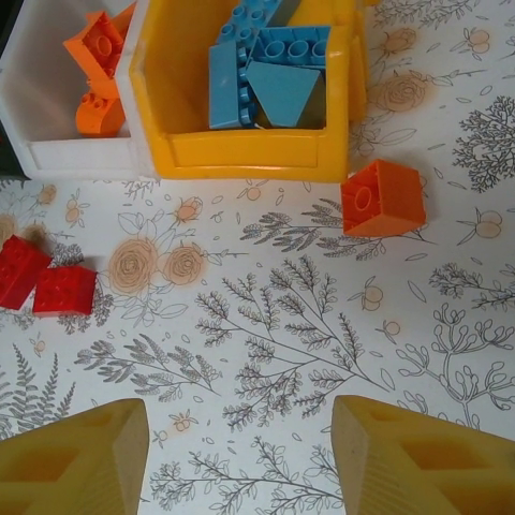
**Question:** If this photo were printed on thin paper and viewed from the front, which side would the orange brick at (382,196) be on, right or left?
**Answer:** Right

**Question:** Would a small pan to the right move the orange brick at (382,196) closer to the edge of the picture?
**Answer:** No

